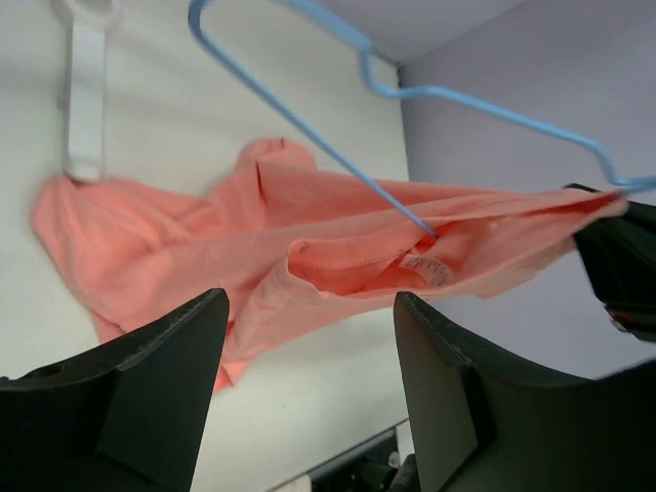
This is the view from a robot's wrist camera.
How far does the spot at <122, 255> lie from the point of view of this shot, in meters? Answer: 0.381 m
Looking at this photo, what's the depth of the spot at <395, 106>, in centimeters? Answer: 83.5 cm
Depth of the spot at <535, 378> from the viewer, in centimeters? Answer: 6.5 cm
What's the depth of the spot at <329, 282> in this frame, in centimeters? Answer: 32.1 cm
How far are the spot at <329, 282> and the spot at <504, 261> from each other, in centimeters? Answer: 13.2 cm
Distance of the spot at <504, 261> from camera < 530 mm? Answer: yes
